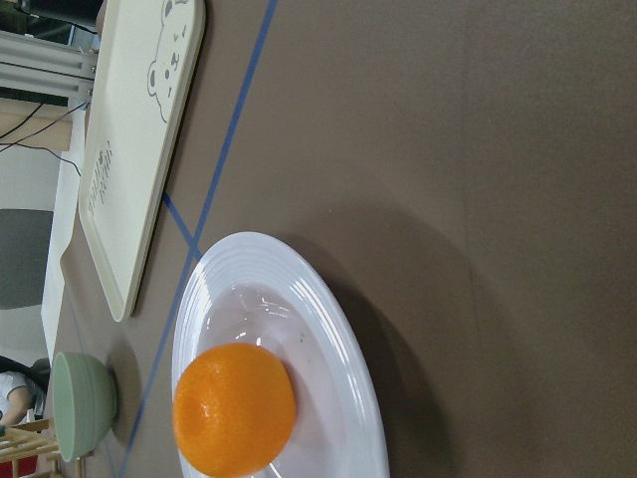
Q1. Camera distance of pixel [305, 342]? Tell me briefly.
A1. Roughly 10.8 inches from the viewpoint.

Q2. How far does the camera sit from pixel [315, 341]? Tell me briefly.
A2. About 10.5 inches from the camera.

Q3. I need to know: is pixel [167, 304] nearer the camera than pixel [488, 259] is?
A3. no

